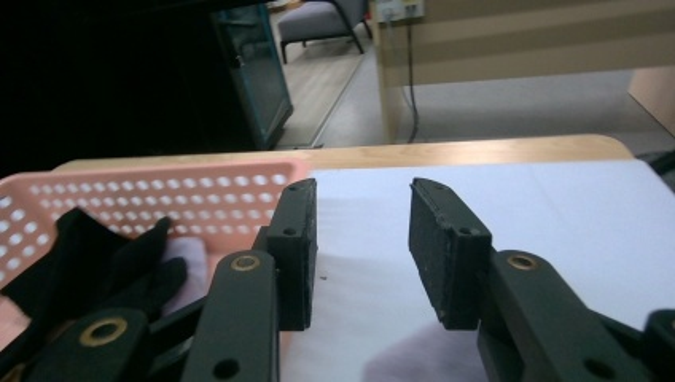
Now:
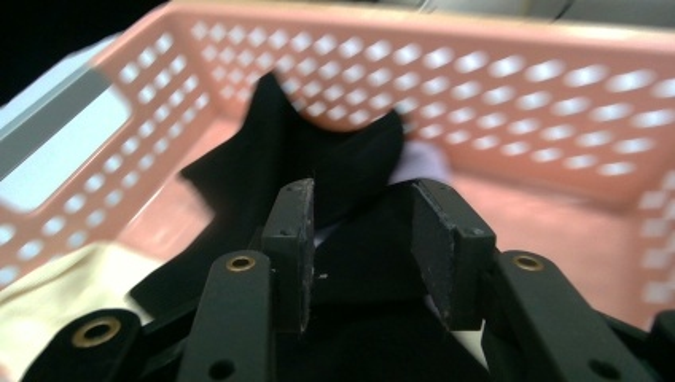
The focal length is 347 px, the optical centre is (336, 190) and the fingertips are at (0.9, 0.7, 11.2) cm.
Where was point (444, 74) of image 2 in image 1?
[207, 190]
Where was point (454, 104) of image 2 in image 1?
[212, 208]
